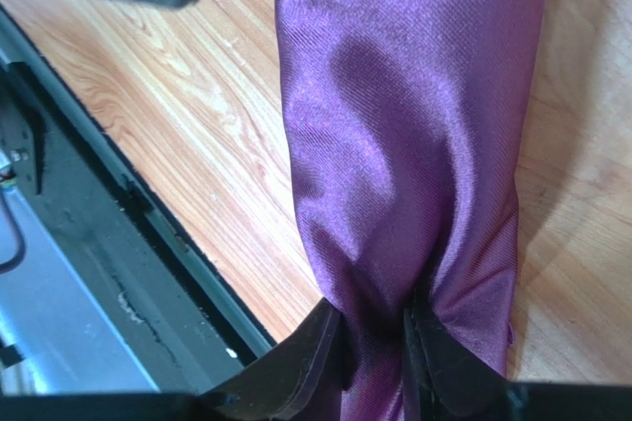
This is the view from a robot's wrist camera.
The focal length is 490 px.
Operator: Measure how far the purple cloth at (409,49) is from the gripper's fingertips.
A. 8 centimetres
B. 36 centimetres
C. 17 centimetres
D. 80 centimetres
Robot: A
